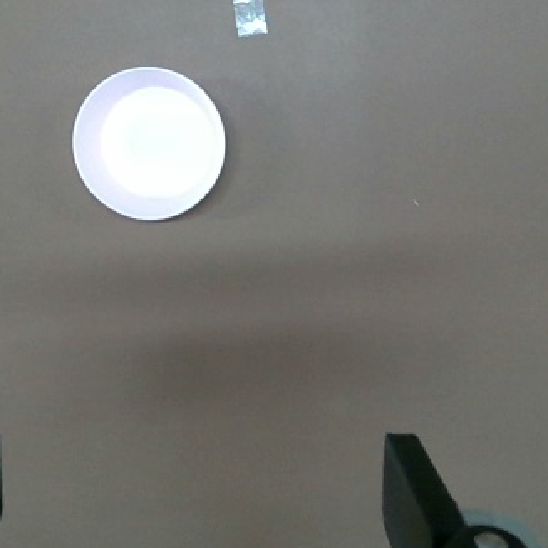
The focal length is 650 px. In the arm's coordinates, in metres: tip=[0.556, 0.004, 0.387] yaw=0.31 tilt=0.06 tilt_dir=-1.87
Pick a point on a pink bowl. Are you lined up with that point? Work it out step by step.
Pink bowl: pixel (149, 144)
Going straight down, the gripper lands at: (241, 207)
Gap right in the image: about -0.077 m
Gap up in the image: about 0.056 m
Image right, in the arm's axes = (cos(yaw), sin(yaw)) = (cos(0.31), sin(0.31)) = (0.952, 0.305)
Image up, in the arm's axes = (-sin(yaw), cos(yaw)) = (-0.305, 0.952)
Move = gap right * image right + gap up * image up = -0.077 * (0.952, 0.305) + 0.056 * (-0.305, 0.952) = (-0.090, 0.030) m
Target = tip + move = (0.556, 0.004) + (-0.090, 0.030) = (0.466, 0.034) m
Distance to move = sqrt((-0.090)^2 + 0.030^2) = 0.095 m
Lined up (within 0.02 m)? 0.095 >= 0.02, so no
